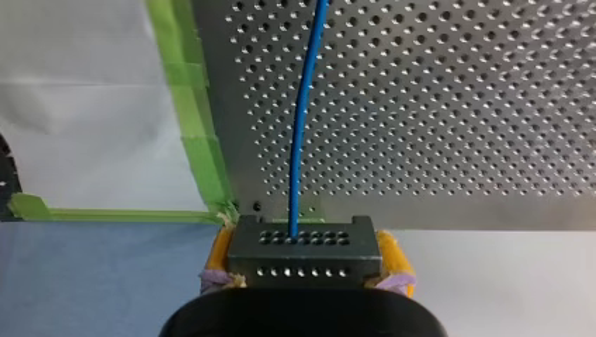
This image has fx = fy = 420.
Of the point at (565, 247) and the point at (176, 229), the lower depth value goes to the point at (565, 247).
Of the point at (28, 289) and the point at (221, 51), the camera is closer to the point at (221, 51).
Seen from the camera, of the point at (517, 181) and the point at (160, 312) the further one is the point at (160, 312).
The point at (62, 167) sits 55 centimetres from the camera.
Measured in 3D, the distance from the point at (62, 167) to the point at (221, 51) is 29 centimetres.
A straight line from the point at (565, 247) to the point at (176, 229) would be 55 centimetres long.
